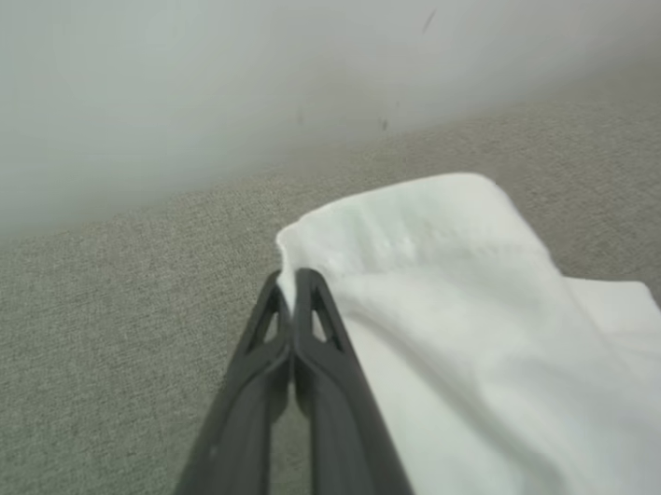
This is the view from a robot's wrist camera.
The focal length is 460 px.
What is the depth value of the wall near 63,57?
[A] 40 cm
[B] 26 cm
B
Find which of point 214,96 and point 648,226 lies farther from the camera.
[A] point 648,226
[B] point 214,96
B
Can you see whether point 163,444 or point 26,226 is farther from the camera?
[A] point 163,444
[B] point 26,226
B
Find the depth of point 325,179.
[A] 24 cm
[B] 48 cm
A
Checking: how far is point 502,130 from my camera right now?
[A] 8 cm
[B] 15 cm
[C] 56 cm
[D] 29 cm
D
Say the depth of point 161,439.
[A] 27 cm
[B] 7 cm
[C] 13 cm
C
